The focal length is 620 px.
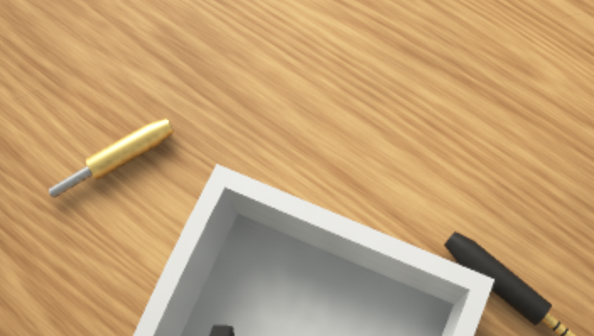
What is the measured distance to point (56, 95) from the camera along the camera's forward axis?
0.232 m

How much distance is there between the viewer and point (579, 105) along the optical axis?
0.711 ft

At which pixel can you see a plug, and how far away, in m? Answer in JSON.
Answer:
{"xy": [507, 284], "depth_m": 0.185}

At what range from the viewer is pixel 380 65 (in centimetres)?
22.7

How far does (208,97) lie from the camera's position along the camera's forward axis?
0.227 m

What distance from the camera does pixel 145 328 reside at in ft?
0.550

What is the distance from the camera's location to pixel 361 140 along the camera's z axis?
21.6 cm

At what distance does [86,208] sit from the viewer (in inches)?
8.42

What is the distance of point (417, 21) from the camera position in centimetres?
23.4
